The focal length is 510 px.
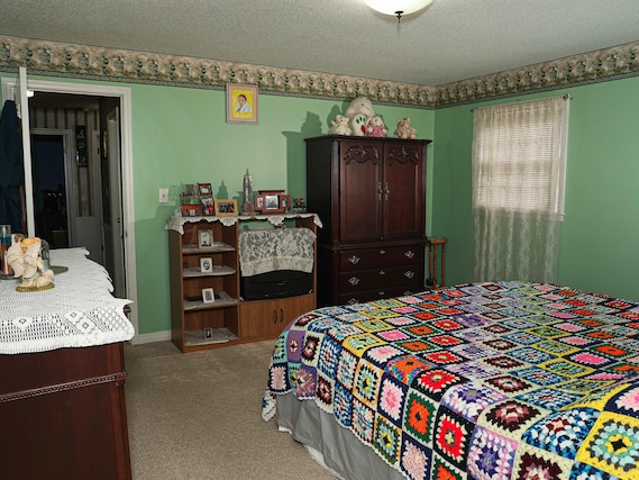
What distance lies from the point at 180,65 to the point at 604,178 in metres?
3.59

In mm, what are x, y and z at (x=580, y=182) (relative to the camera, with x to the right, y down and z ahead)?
(2171, -477, 4216)

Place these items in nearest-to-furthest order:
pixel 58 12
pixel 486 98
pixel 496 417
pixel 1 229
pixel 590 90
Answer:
pixel 496 417
pixel 1 229
pixel 58 12
pixel 590 90
pixel 486 98

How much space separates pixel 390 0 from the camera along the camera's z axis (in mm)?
2578

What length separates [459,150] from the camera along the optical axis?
5421 mm

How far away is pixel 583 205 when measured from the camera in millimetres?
4203

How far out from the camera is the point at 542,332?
95.7 inches

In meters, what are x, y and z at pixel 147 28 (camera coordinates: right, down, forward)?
(-1.17, -1.43, 3.51)

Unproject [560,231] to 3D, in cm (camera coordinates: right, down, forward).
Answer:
(209, -8, 438)

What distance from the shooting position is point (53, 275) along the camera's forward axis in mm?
2023

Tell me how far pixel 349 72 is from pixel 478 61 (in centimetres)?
121

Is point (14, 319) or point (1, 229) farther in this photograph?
point (1, 229)

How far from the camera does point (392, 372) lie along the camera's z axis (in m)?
2.00

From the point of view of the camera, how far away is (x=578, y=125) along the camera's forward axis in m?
4.20

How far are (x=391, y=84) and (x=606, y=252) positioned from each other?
2.66 meters

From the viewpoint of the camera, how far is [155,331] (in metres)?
4.53

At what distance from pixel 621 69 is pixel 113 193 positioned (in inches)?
178

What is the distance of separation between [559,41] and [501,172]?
1406mm

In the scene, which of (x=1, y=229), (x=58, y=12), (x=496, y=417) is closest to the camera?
(x=496, y=417)

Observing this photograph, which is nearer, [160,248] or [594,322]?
[594,322]

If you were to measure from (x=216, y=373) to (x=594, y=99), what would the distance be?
12.0 ft

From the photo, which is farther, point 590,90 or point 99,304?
point 590,90

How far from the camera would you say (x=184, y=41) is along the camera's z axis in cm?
381
